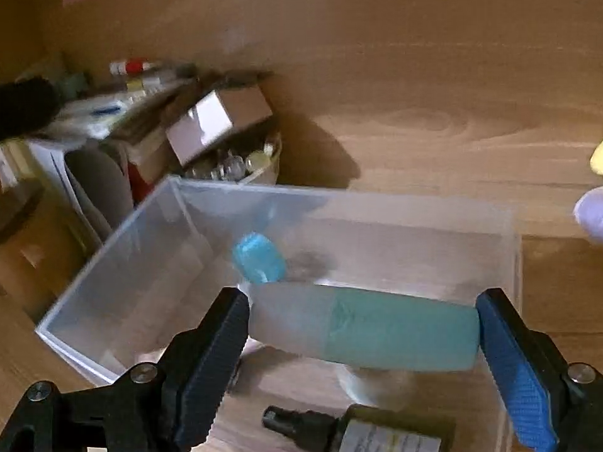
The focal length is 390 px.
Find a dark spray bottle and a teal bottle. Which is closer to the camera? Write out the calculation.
Dark spray bottle: pixel (366, 443), depth ≈ 14.5 cm
Teal bottle: pixel (366, 331), depth ≈ 10.9 cm
Comparison: 10.9 < 14.5
Closer to the camera: teal bottle
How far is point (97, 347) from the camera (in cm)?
20.6
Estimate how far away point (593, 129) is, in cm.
28.4
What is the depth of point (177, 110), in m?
0.29
